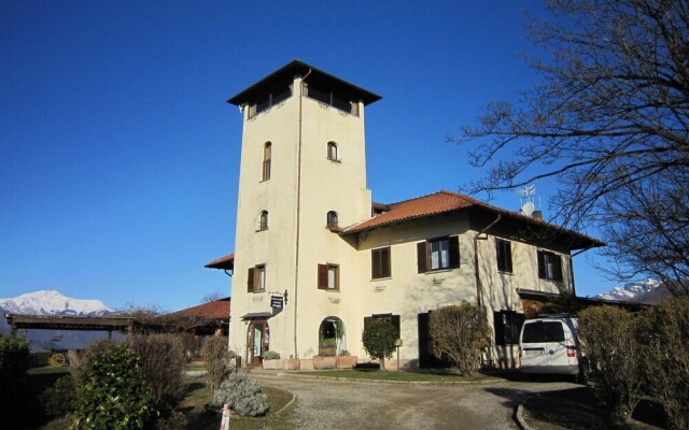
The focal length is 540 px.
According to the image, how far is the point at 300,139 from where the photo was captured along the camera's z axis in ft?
85.5

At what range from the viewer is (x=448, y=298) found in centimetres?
2220

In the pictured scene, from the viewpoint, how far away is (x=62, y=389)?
554 inches

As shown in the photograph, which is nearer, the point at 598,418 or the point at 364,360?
the point at 598,418

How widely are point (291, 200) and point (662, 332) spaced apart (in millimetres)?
18982

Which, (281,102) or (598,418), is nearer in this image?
(598,418)

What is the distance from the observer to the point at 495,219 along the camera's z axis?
2212cm

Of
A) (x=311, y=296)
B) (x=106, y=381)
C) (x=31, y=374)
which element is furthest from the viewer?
(x=311, y=296)

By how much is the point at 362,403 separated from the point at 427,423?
2507 mm

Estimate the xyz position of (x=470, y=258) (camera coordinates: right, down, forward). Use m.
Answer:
(5.11, 1.76, 21.84)

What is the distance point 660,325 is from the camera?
799cm

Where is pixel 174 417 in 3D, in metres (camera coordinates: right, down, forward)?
(-3.00, 3.59, 9.55)

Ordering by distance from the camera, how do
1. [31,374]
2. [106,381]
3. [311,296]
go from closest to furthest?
1. [106,381]
2. [31,374]
3. [311,296]

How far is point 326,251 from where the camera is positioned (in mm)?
25891

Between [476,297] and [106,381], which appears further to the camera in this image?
[476,297]

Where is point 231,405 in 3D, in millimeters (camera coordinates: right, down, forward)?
(-2315, 3932, 11117)

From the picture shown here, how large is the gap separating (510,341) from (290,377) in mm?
9126

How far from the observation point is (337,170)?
27453 mm

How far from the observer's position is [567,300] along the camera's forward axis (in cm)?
2405

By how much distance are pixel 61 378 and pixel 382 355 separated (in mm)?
10721

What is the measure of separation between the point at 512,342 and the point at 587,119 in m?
14.7

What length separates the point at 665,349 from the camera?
775 cm

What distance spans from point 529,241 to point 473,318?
27.0 feet
